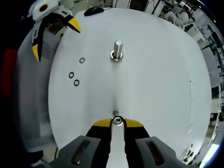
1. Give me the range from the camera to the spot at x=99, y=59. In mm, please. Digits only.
213
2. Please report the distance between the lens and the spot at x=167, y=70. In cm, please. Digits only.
21.5
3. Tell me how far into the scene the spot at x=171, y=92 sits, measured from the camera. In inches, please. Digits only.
7.9
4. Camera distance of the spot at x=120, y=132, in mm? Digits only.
175
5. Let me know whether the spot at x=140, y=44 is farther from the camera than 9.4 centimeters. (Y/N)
Y.
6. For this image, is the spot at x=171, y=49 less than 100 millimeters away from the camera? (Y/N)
N.
